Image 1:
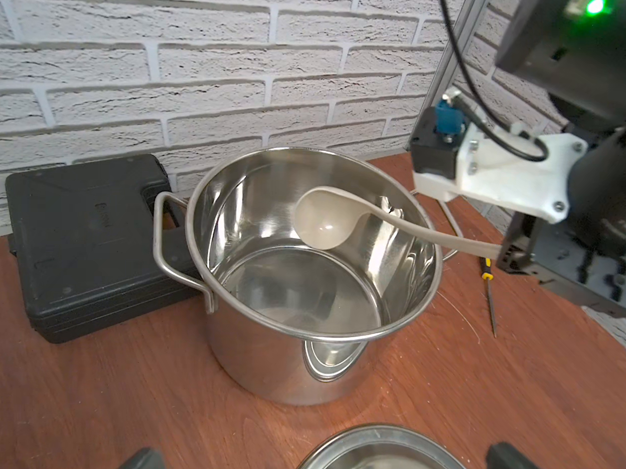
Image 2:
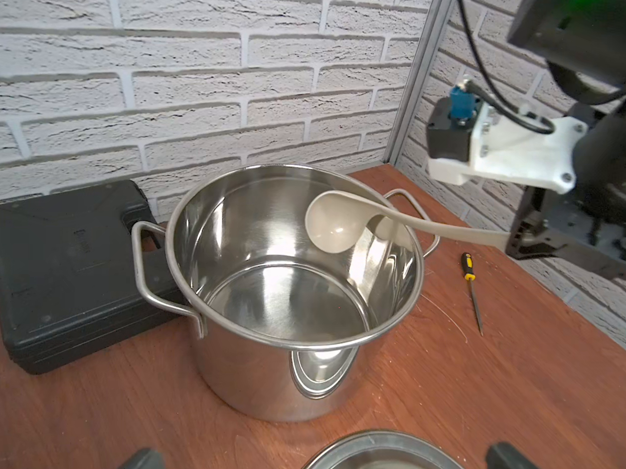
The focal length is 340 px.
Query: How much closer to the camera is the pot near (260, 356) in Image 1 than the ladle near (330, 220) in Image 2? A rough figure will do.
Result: 133 mm
